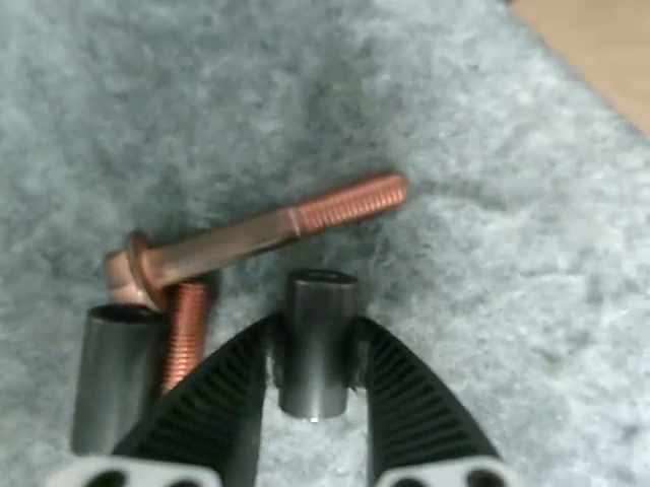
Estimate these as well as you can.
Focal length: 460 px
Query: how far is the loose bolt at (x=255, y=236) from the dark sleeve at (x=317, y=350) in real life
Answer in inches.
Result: Roughly 1.2 in
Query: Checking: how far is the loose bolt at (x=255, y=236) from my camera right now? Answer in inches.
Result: Roughly 4.3 in
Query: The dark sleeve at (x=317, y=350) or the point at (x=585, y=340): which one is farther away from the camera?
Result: The point at (x=585, y=340)
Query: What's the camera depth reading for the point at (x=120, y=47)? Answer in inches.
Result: Roughly 4.4 in
